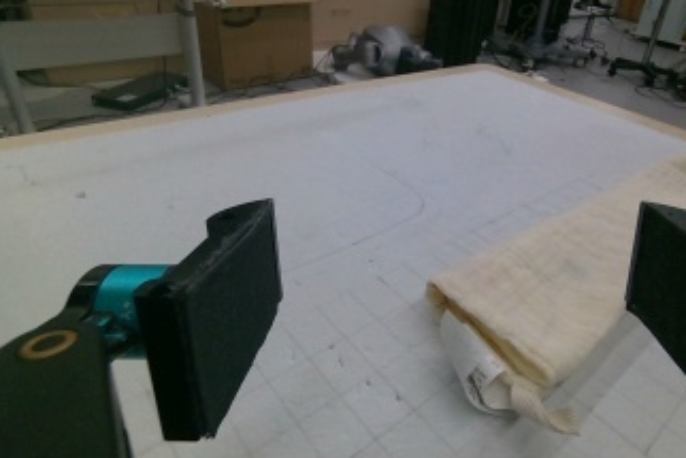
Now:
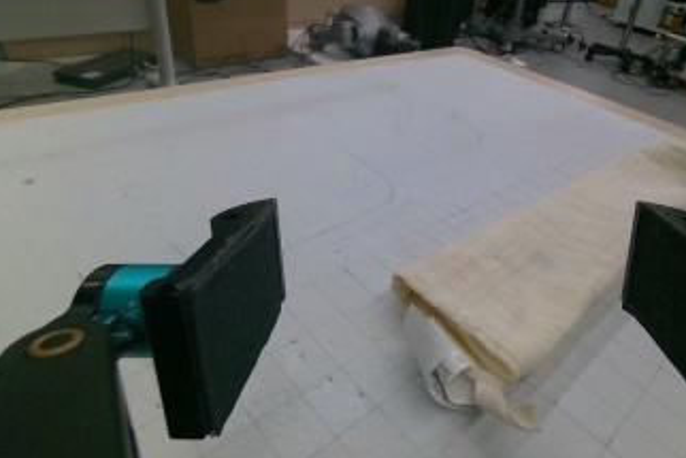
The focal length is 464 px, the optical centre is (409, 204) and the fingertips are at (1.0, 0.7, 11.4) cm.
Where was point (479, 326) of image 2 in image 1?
[513, 332]
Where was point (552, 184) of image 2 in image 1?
[581, 195]
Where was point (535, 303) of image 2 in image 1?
[568, 311]
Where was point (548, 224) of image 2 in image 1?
[578, 234]
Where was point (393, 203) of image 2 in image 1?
[423, 215]
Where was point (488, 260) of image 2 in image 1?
[520, 269]
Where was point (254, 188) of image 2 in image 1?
[288, 200]
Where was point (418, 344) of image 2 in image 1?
[454, 349]
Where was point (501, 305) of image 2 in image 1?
[535, 312]
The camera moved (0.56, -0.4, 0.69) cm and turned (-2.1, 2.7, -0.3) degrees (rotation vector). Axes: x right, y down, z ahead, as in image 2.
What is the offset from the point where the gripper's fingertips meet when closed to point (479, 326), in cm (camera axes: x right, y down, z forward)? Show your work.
Match in image 1: (513, 332)
Lens distortion: small
Corrected for the turn = (513, 332) rotated by (2.1, -2.7, 0.3) degrees = (489, 313)
Parallax in y = 313 - 326 = -13 px
Pixels from centre = 313 - 204 = 109 px
Depth = (focal length * move down - pixels from centre * move ahead) / parallax = (464 * (-0.4) - 109 * 0.69) / (-13) = (-185.6 - 75.21) / (-13) = -260.81 / (-13) = 20.1 cm
Right of the camera = (x - centre x) * depth / focal length = (479 - 409) * 20.1 / 464 = 3.0 cm
Down from the camera = (y - centre y) * depth / focal length = (326 - 204) * 20.1 / 464 = 5.3 cm
From the fingertips = (right, down, depth) - fingertips = (3.0, 5.3, 20.1) - (1.0, 0.7, 11.4) = (2.0, 4.6, 8.7) cm
Between the fingers? no
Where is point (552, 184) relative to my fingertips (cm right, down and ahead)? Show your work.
Match in image 1: (581, 195)
Lens distortion: small
Corrected for the turn = (581, 195) rotated by (2.1, -2.7, 0.3) degrees = (557, 179)
Parallax in x = 557 - 552 = 5 px, too small to triangulate
Estimated depth: about 36.1 cm
Right of the camera = (x - centre x) * depth / focal length = (552 - 409) * 36.1 / 464 = 11.1 cm
Down from the camera = (y - centre y) * depth / focal length = (184 - 204) * 36.1 / 464 = -1.6 cm
From the fingertips = (right, down, depth) - fingertips = (11.1, -1.6, 36.1) - (1.0, 0.7, 11.4) = (10.1, -2.3, 24.7) cm
Between the fingers? no
